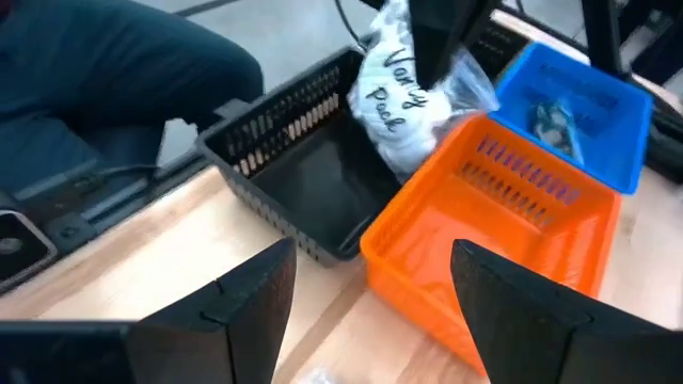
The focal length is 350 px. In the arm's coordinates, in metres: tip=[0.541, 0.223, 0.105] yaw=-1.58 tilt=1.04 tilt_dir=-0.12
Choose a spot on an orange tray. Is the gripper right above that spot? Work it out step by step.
Orange tray: pixel (502, 213)
Spot straight below the gripper: (326, 343)
Error right in the picture ≈ 0.133 m
Error up in the picture ≈ 0.099 m
Picture right, in the arm's axes = (cos(yaw), sin(yaw)) = (cos(-1.58), sin(-1.58)) = (-0.009, -1.000)
Picture up, in the arm's axes = (-sin(yaw), cos(yaw)) = (1.000, -0.009)
Move = error right × picture right + error up × picture up = 0.133 × (-0.009, -1.000) + 0.099 × (1.000, -0.009) = (0.098, -0.134) m
Target = tip + move = (0.541, 0.223) + (0.098, -0.134) = (0.639, 0.089) m
Length of the move = √(0.098² + (-0.134)²) = 0.166 m
Lined up (within 0.02 m)? 0.166 ≥ 0.02, so no
